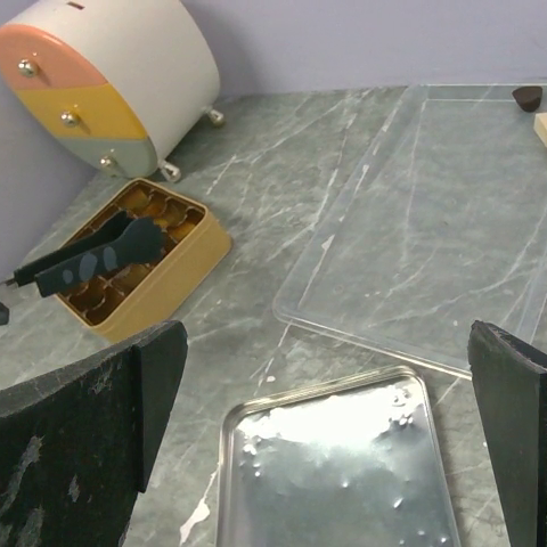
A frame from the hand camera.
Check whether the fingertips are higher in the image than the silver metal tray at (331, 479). Yes.
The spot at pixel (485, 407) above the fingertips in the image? No.
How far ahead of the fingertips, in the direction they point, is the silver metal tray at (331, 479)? About 0.044 m, forward only.
